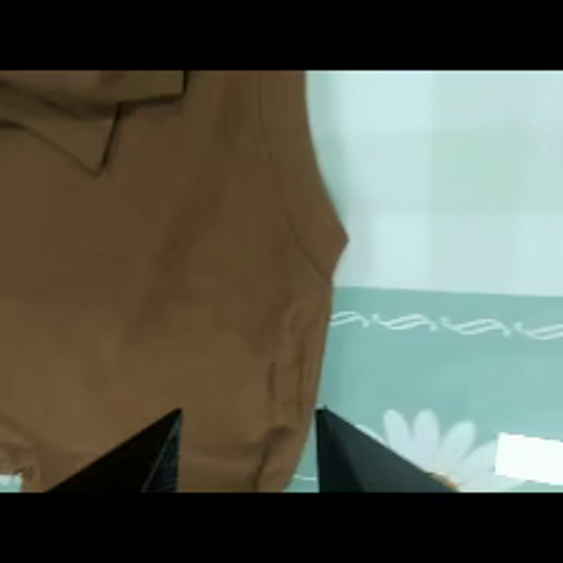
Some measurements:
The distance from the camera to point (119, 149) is 333 mm.
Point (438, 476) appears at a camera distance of 359 mm.
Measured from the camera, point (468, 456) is 348 mm away.
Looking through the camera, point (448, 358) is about 327 mm away.
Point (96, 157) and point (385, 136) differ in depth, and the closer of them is point (385, 136).
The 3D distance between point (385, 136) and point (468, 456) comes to 195 mm.
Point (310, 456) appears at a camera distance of 379 mm.
